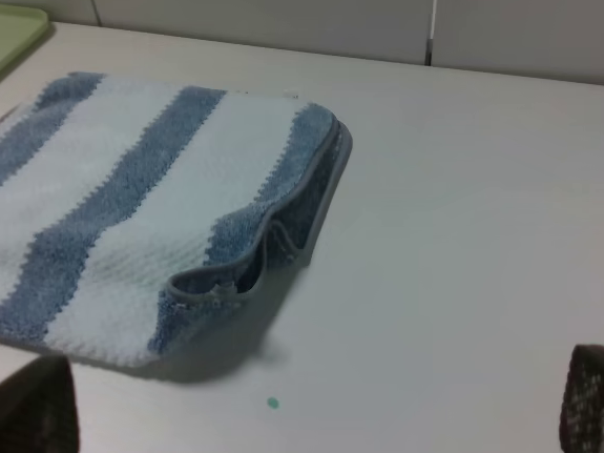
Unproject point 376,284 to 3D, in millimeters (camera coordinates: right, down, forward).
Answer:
(54, 42, 464)

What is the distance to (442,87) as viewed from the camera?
2.039ft

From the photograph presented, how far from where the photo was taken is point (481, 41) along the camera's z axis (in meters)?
0.613

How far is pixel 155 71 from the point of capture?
0.676 m

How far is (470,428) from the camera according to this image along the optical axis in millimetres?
385

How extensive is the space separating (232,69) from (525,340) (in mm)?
406

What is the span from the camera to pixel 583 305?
43.9 cm

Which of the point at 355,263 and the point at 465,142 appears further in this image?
the point at 465,142

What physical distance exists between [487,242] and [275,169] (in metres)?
0.176

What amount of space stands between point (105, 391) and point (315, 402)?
138mm

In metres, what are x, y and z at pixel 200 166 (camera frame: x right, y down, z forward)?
(-0.085, -0.050, 0.534)

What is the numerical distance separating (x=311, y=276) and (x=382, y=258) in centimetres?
5.6

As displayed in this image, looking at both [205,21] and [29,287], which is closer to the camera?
[29,287]

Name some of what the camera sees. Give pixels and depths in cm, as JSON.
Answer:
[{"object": "towel", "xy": [120, 202], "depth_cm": 51.1}]

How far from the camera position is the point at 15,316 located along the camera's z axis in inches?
17.54

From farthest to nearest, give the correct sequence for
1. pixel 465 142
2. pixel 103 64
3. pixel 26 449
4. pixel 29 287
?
1. pixel 103 64
2. pixel 465 142
3. pixel 29 287
4. pixel 26 449

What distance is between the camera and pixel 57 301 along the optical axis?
0.452m

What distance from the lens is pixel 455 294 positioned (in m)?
0.452
